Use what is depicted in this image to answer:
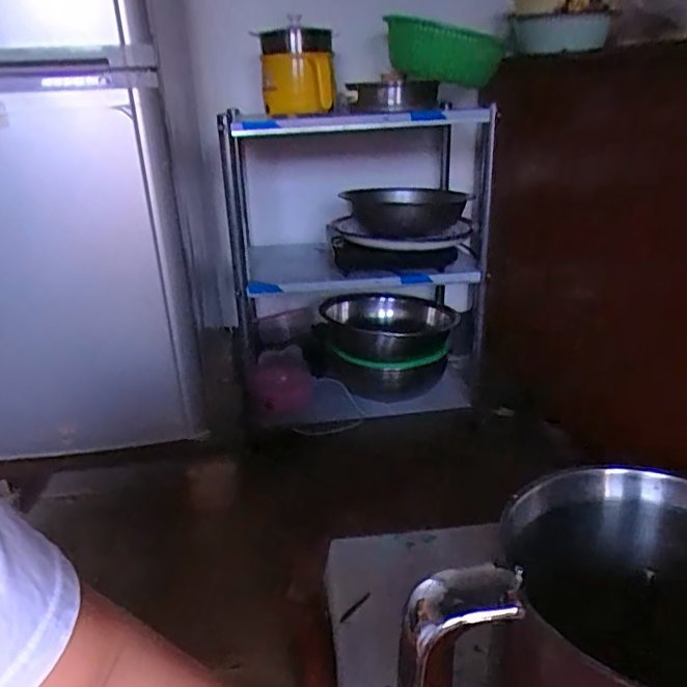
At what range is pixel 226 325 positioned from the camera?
5.171 feet

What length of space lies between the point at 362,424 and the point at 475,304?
17.57 inches

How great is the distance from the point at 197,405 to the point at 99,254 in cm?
34.6

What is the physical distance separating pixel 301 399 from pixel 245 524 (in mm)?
344

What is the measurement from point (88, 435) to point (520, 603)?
1.015m

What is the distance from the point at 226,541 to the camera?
128.2 centimetres

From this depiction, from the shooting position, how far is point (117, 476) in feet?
4.142

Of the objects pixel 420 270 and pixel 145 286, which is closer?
pixel 145 286

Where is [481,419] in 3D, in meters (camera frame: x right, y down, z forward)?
(0.361, 0.200, 1.569)

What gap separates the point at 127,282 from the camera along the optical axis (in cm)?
106.6

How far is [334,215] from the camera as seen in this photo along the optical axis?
5.039 ft

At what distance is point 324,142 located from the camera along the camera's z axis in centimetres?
119.4

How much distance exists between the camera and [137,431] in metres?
1.153

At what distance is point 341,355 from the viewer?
156.4 cm

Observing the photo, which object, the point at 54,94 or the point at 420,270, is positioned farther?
the point at 420,270

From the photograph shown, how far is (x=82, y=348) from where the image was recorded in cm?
108.1

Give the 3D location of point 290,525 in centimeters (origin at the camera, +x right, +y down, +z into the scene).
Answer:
(-11.6, 39.6, 129.8)

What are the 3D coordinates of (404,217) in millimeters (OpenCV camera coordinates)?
(141, -292, 1383)

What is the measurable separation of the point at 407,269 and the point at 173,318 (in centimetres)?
55.6

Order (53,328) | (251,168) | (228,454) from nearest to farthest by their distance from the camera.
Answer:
(53,328), (228,454), (251,168)

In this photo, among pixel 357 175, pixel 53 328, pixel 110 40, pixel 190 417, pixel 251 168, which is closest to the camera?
pixel 110 40

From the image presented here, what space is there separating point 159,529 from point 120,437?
0.244m

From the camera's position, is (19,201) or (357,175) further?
(357,175)
